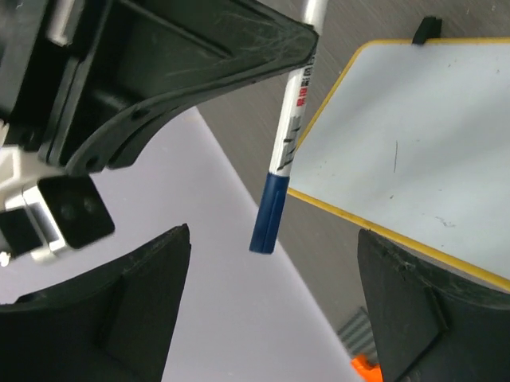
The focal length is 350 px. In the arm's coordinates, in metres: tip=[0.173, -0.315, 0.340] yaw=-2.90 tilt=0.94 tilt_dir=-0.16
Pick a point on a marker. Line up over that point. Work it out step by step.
Marker: pixel (265, 231)
Spot straight below the gripper: (505, 120)
Offset right in the image: about -0.009 m
Offset up in the image: about -0.005 m
Image right, in the arm's axes = (cos(yaw), sin(yaw)) = (cos(-2.90), sin(-2.90)) = (-0.971, -0.239)
Image up, in the arm's axes = (-sin(yaw), cos(yaw)) = (0.239, -0.971)
Move = offset right * image right + offset up * image up = -0.009 * (-0.971, -0.239) + (-0.005) * (0.239, -0.971) = (0.008, 0.007) m
Goal = tip + move = (0.173, -0.315) + (0.008, 0.007) = (0.181, -0.308) m
Distance to move = sqrt(0.008^2 + 0.007^2) = 0.011 m
Lined up already (within 0.02 m)? 0.011 < 0.02, so yes
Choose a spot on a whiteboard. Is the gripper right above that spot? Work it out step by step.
Whiteboard: pixel (458, 149)
Spot straight below the gripper: (505, 120)
Offset right in the image: about -0.019 m
Offset up in the image: about -0.024 m
Image right, in the arm's axes = (cos(yaw), sin(yaw)) = (cos(-2.90), sin(-2.90)) = (-0.971, -0.239)
Image up, in the arm's axes = (-sin(yaw), cos(yaw)) = (0.239, -0.971)
Move = offset right * image right + offset up * image up = -0.019 * (-0.971, -0.239) + (-0.024) * (0.239, -0.971) = (0.013, 0.028) m
Goal = tip + move = (0.173, -0.315) + (0.013, 0.028) = (0.186, -0.287) m
Distance to move = sqrt(0.013^2 + 0.028^2) = 0.031 m
Lined up (within 0.02 m)? 0.031 >= 0.02, so no
